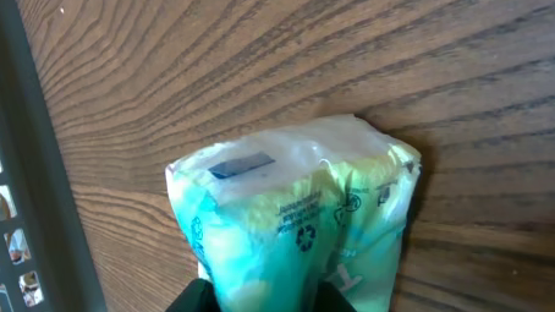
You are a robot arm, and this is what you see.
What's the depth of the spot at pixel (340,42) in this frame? ~102 millimeters
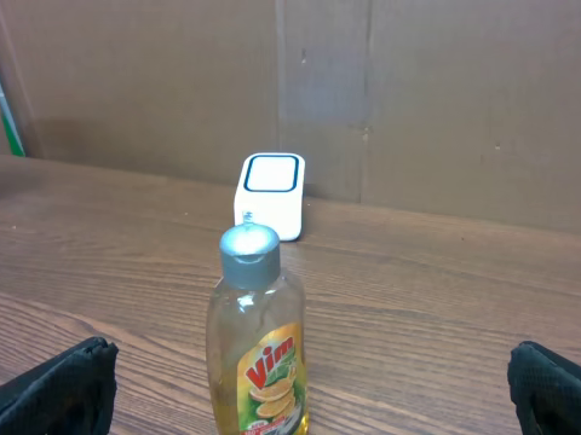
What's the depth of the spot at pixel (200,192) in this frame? ~711 millimeters
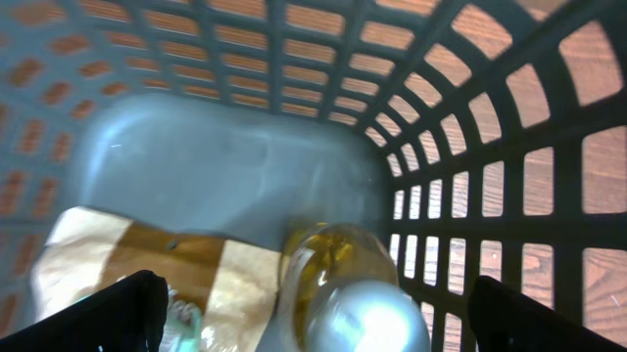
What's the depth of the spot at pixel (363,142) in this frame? ~244 millimeters
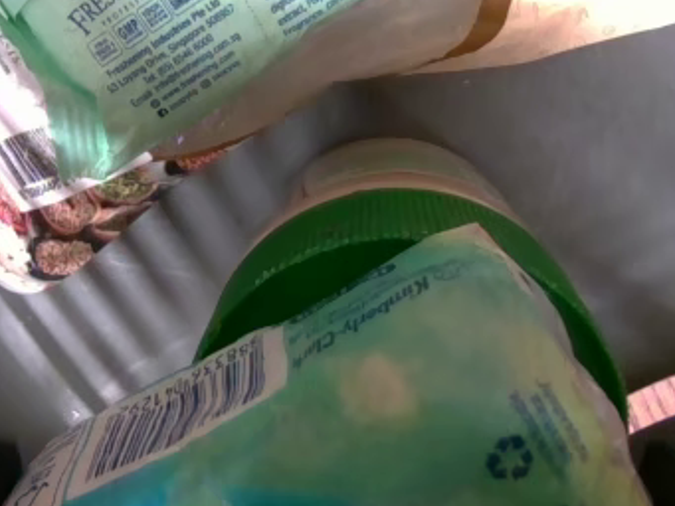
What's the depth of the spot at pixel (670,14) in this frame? ~149 millimeters
